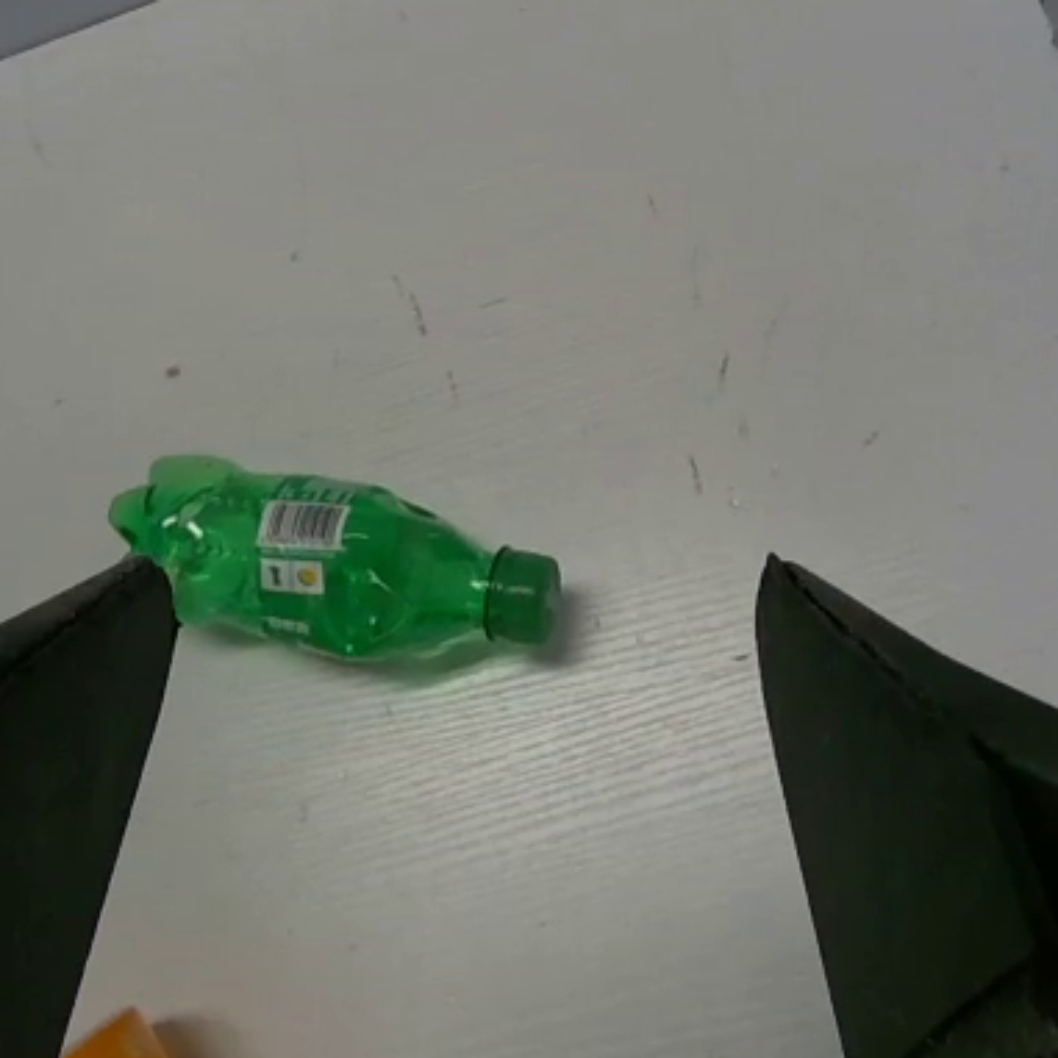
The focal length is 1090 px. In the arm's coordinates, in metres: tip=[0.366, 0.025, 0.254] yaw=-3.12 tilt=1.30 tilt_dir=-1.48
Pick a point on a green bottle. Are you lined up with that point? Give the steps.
Green bottle: at (320, 562)
Where the gripper would land if lowered vertically: (670, 792)
Gap right in the image: about -0.103 m
Gap up in the image: about 0.067 m
Image right, in the arm's axes = (cos(yaw), sin(yaw)) = (cos(-3.12), sin(-3.12)) = (-1.000, -0.022)
Image up, in the arm's axes = (-sin(yaw), cos(yaw)) = (0.022, -1.000)
Move = gap right * image right + gap up * image up = -0.103 * (-1.000, -0.022) + 0.067 * (0.022, -1.000) = (0.104, -0.065) m
Target = tip + move = (0.366, 0.025) + (0.104, -0.065) = (0.470, -0.040) m
Length of the move = sqrt(0.104^2 + (-0.065)^2) = 0.123 m
Lined up (within 0.02 m)? 0.123 >= 0.02, so no
